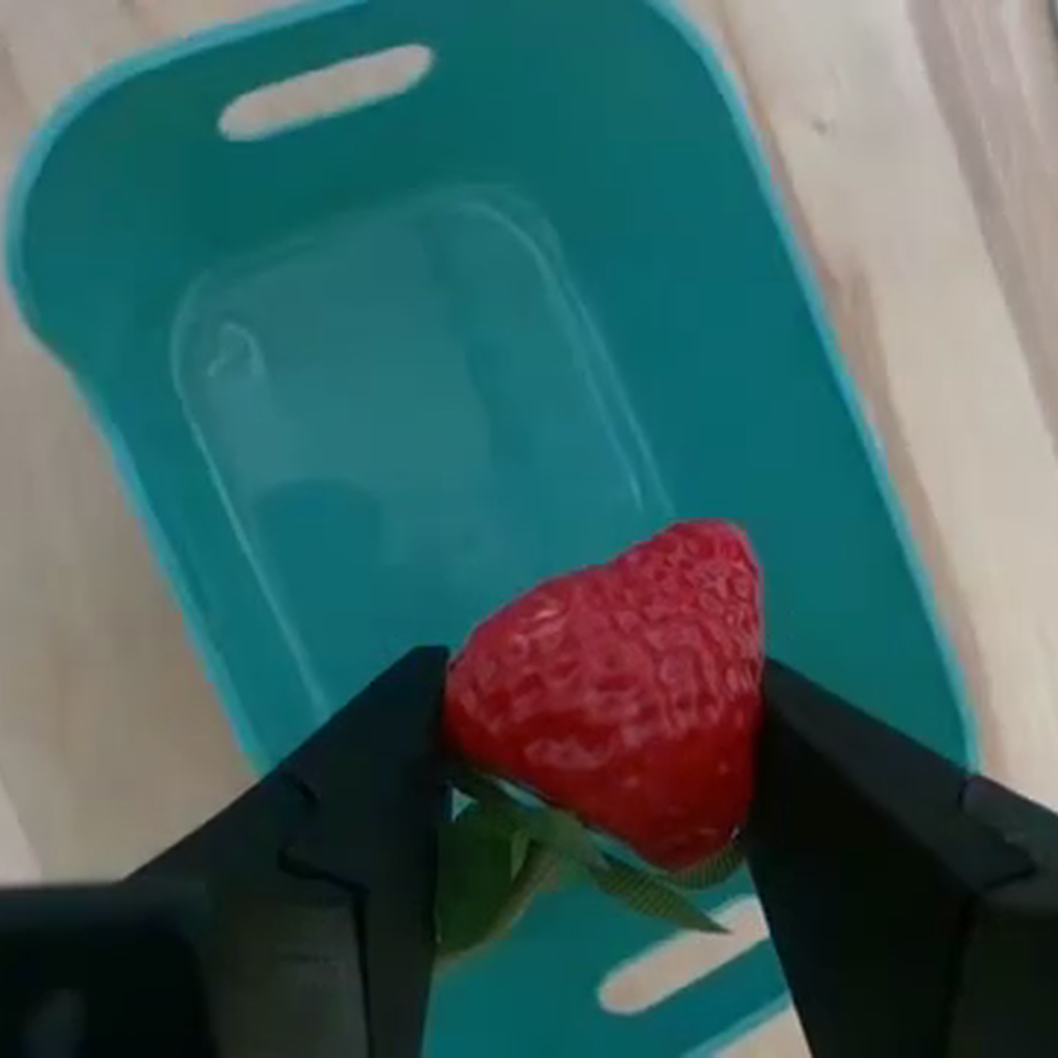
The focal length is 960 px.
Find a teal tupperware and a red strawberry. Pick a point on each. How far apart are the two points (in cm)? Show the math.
Teal tupperware: at (430, 318), depth ≈ 18.8 cm
Red strawberry: at (606, 674), depth ≈ 8.3 cm
Difference in the image plane ≈ 6.1 cm
Depth difference = 18.8 - 8.3 = 10.5 cm
Total distance = √(difference in the image plane² + depth difference²) = √(6.1² + 10.5²) = 12.1 cm
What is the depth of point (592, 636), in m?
0.085
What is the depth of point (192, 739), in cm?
17.7
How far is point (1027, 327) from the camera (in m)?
0.223
